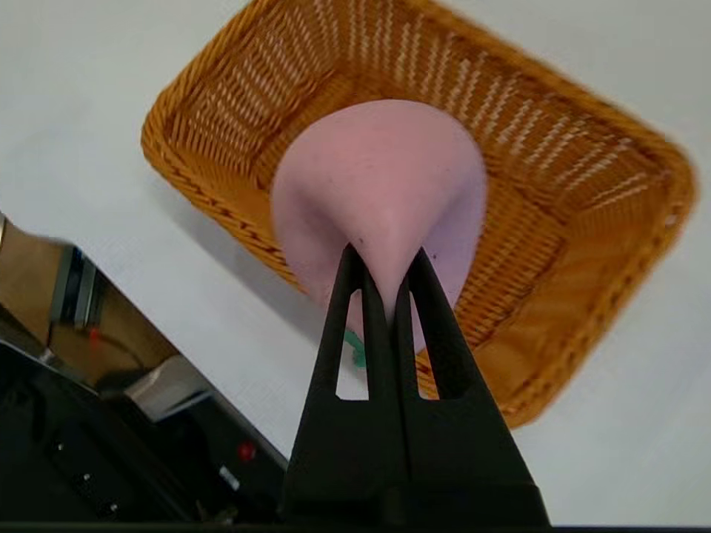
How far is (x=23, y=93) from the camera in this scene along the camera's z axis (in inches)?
14.95

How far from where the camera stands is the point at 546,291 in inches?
13.08

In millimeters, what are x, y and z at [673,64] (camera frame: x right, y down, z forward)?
(292, -186, 465)

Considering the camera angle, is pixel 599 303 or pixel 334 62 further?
pixel 334 62

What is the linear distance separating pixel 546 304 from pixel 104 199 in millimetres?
331

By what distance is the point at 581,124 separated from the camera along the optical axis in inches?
12.33

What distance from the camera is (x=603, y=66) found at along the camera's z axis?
456 millimetres

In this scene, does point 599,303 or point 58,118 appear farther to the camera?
point 58,118

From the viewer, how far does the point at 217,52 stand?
312 millimetres

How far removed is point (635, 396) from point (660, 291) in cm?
8.7

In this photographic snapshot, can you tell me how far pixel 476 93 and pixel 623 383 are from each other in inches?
9.10

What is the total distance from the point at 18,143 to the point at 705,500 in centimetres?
58.1

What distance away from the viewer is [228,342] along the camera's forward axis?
0.33 metres

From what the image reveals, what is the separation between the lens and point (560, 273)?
13.31 inches

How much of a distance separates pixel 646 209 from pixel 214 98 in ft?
0.94

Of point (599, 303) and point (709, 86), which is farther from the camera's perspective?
point (709, 86)

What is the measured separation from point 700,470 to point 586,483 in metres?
0.08

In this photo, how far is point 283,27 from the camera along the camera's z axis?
343 mm

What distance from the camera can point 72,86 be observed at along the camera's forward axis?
0.39m

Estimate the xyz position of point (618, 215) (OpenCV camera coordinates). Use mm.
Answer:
(169, -33, 323)

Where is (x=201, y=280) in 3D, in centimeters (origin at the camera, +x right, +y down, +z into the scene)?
(-11.4, 1.1, 34.4)
